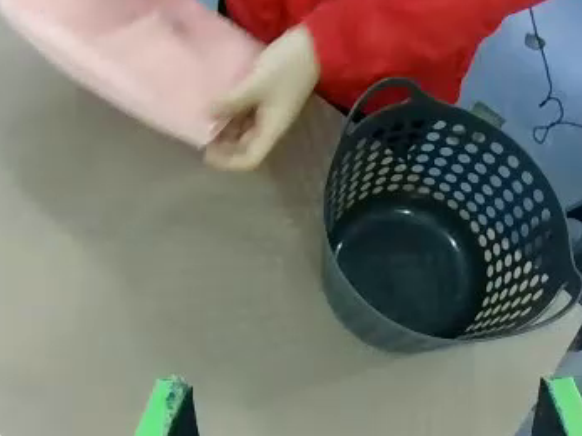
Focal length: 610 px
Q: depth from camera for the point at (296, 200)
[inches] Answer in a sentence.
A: From the lens, the point at (296, 200) is about 29.9in away.
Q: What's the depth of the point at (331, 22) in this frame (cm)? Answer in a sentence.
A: The distance from the camera to the point at (331, 22) is 59.1cm.
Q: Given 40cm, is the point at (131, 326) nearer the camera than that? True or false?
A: false
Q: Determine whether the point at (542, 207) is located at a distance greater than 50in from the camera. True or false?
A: false
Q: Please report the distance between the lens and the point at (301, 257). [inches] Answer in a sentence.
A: The point at (301, 257) lies at roughly 28.9in from the camera.
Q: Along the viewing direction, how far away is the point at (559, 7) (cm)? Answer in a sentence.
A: From the viewpoint of this photo, the point at (559, 7) is 212.1cm away.
